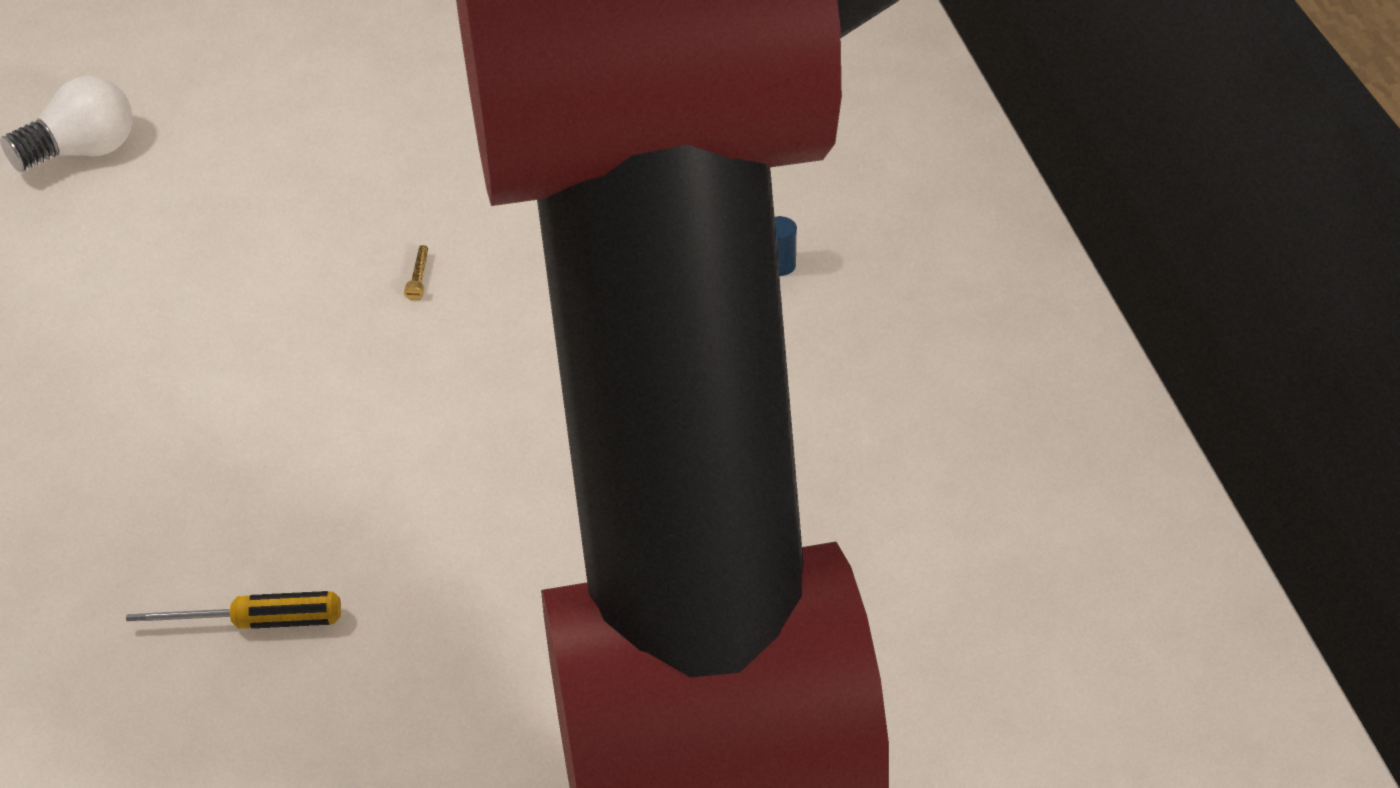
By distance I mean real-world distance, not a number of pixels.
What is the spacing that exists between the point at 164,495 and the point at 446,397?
0.16 m

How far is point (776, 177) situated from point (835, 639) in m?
0.59

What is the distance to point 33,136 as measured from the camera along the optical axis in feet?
3.91

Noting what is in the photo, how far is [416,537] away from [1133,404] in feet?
1.31

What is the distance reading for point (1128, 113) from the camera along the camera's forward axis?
50.85 inches

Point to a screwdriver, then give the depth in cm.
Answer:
[265,610], 94.8 cm

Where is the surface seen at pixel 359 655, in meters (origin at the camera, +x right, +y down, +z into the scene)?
(-0.168, 0.129, 0.947)

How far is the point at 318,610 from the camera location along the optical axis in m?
0.95

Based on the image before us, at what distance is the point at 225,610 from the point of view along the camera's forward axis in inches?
37.59

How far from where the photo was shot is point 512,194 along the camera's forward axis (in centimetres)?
59.6

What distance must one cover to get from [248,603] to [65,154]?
0.41m

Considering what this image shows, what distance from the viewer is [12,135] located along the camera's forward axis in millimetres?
1190

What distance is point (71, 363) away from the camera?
43.22 inches

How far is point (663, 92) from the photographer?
1.865 feet

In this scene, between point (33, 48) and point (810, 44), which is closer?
point (810, 44)

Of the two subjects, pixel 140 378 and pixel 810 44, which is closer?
pixel 810 44

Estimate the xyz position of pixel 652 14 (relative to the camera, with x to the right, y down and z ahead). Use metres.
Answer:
(-0.014, -0.111, 0.560)
